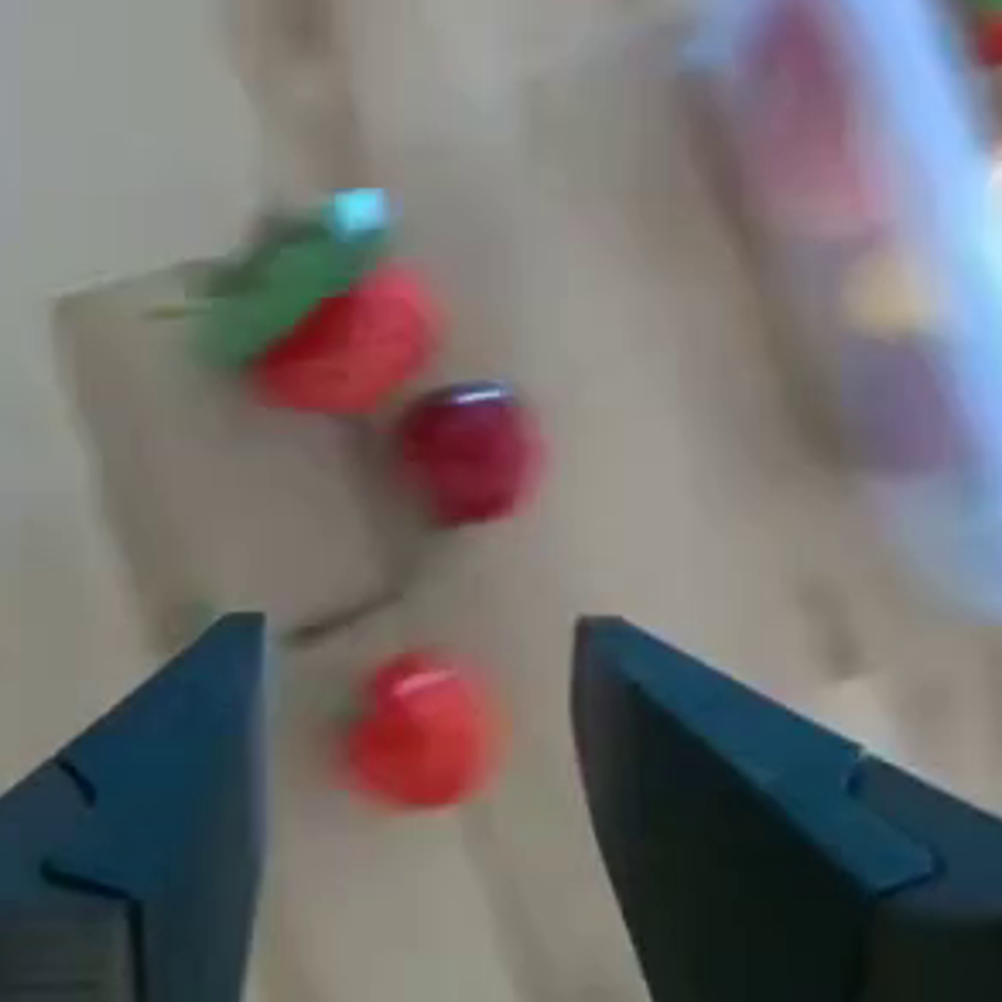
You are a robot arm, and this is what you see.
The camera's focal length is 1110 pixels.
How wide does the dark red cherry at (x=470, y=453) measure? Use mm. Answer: 23mm
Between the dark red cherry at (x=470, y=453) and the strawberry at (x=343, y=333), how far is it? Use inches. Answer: 1.2in
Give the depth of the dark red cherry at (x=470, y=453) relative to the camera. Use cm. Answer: 18.7cm
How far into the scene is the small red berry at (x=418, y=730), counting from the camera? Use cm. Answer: 18.8cm
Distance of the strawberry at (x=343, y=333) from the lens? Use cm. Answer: 17.4cm
